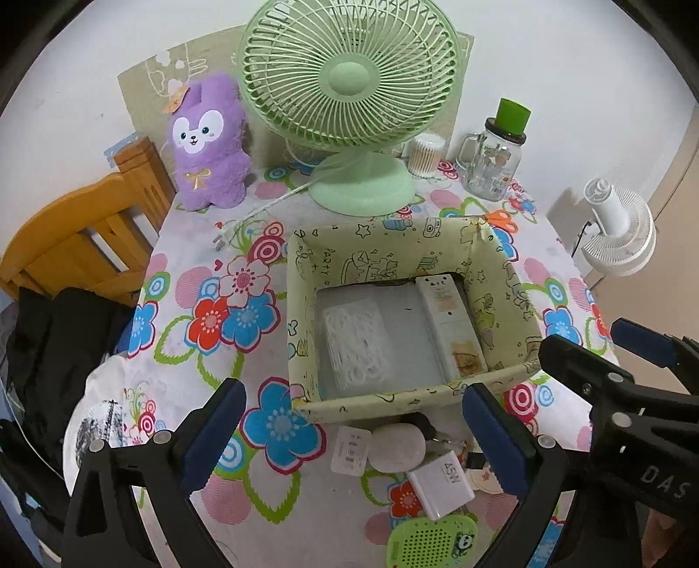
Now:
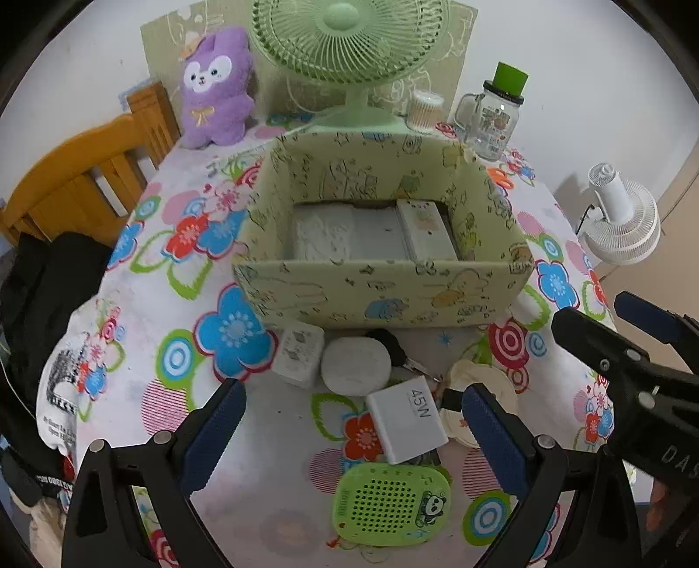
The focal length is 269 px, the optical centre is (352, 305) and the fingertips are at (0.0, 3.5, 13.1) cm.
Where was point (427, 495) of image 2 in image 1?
[459, 535]
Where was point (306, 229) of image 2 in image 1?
[335, 323]
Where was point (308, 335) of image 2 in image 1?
[358, 438]
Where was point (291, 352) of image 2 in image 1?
[347, 457]
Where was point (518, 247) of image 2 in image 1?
[534, 340]
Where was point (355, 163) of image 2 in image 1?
[377, 252]
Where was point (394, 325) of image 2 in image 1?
[425, 410]
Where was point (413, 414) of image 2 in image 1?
[446, 481]
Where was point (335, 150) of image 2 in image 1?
[357, 243]
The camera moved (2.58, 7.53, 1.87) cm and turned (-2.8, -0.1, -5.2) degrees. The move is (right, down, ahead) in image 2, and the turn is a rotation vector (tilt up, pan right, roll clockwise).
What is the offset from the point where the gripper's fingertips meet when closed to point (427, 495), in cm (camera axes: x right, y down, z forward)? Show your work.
In image 1: (459, 535)
Lens distortion: too large to triangulate
Depth by eye ≈ 16.3 cm
Right of the camera ≈ 5.8 cm
Down from the camera ≈ 14.6 cm
Offset = (right, down, depth) − fingertips = (5.8, 14.6, 16.3) − (0.0, 3.5, 13.1) = (5.8, 11.1, 3.2) cm
Between the fingers? no
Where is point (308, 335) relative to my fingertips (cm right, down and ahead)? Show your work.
In image 1: (358, 438)
Lens distortion: too large to triangulate
Depth by eye ≈ 18.0 cm
Right of the camera = (x − centre x) × depth / focal length = (308 − 352) × 18.0 / 269 = -2.9 cm
Down from the camera = (y − centre y) × depth / focal length = (335 − 305) × 18.0 / 269 = 2.0 cm
Offset = (right, down, depth) − fingertips = (-2.9, 2.0, 18.0) − (0.0, 3.5, 13.1) = (-2.9, -1.5, 4.9) cm
Between the fingers? no
